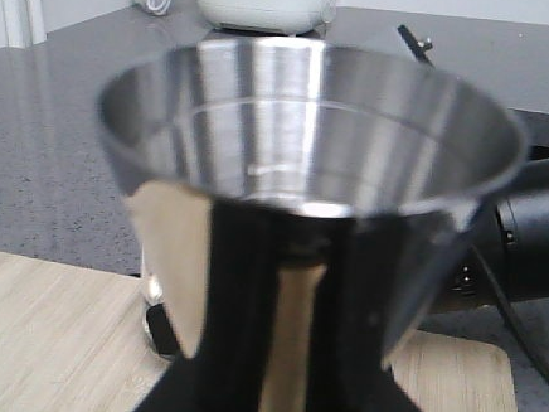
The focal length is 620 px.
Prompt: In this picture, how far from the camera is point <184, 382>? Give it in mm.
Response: Approx. 81 mm.

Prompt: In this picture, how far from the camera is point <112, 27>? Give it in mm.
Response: Approx. 963 mm.

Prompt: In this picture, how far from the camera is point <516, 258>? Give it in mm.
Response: Approx. 238 mm.

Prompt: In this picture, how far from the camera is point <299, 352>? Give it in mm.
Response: Approx. 67 mm.

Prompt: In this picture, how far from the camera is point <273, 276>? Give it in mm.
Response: Approx. 61 mm.

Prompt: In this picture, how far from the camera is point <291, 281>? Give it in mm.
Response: Approx. 61 mm.

